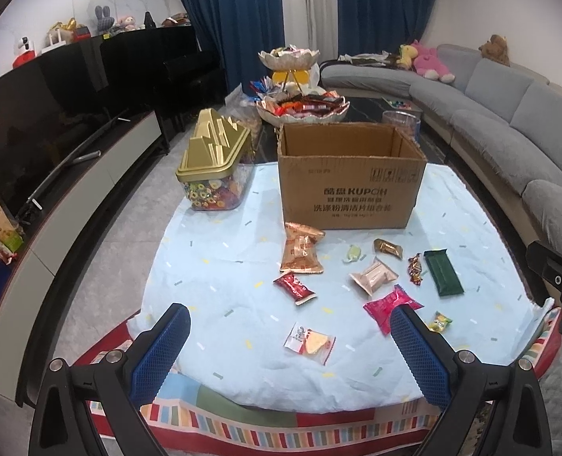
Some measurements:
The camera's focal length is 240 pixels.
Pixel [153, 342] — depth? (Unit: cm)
7.5 centimetres.

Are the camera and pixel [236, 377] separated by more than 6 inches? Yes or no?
Yes.

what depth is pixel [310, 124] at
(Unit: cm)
43.8 centimetres.

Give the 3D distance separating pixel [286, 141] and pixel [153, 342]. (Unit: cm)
44.7 centimetres.

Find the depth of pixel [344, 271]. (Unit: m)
0.372 metres.

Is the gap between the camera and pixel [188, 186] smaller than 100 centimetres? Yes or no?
Yes.

